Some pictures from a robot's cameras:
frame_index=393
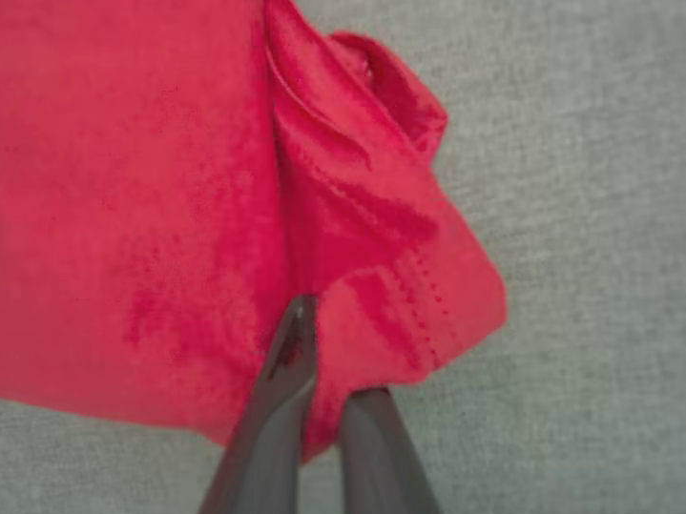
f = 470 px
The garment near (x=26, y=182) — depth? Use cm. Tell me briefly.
The camera is 11.5 centimetres from the garment near (x=26, y=182).
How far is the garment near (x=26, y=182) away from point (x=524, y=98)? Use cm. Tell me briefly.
12.5 centimetres or so.
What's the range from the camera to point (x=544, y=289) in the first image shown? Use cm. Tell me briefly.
Approximately 10.7 centimetres.
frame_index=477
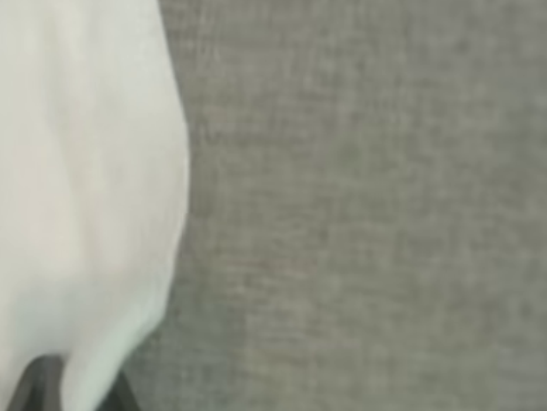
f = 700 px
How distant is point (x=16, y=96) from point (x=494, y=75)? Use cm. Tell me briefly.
Approximately 6.6 centimetres.
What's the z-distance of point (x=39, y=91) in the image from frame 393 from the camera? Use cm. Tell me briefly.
It's roughly 11.6 centimetres from the lens.
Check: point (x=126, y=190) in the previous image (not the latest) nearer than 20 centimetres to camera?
yep
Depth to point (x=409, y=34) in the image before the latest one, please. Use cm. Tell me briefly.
About 11.4 centimetres from the camera.
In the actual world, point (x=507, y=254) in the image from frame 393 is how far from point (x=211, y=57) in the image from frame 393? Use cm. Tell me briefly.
I'd say 8.2 centimetres.
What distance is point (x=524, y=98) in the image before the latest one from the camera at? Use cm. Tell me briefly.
That's 11.0 centimetres.
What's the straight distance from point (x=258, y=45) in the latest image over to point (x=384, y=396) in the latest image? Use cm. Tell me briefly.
5.1 centimetres
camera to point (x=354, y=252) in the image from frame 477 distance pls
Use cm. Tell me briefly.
Depth: 10.3 centimetres.
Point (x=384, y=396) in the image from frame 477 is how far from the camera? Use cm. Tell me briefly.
The camera is 10.0 centimetres from point (x=384, y=396) in the image from frame 477.
